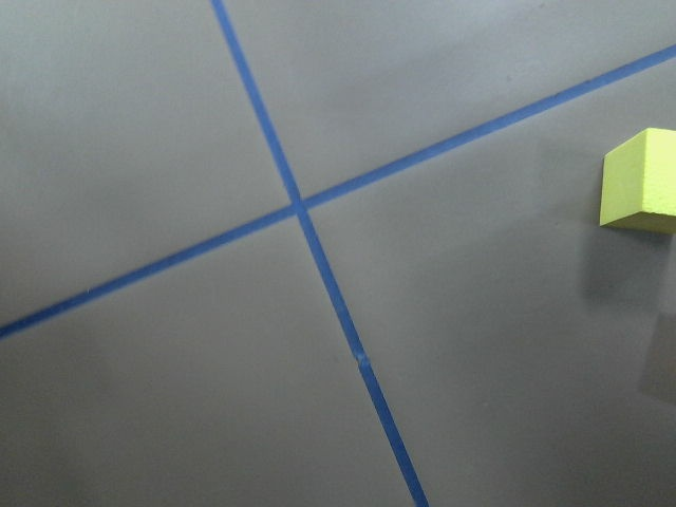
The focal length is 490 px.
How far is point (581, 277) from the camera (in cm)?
39.5
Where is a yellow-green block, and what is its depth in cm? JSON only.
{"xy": [641, 180], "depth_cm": 34.6}
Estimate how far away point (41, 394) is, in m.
0.399
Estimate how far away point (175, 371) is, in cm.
39.8
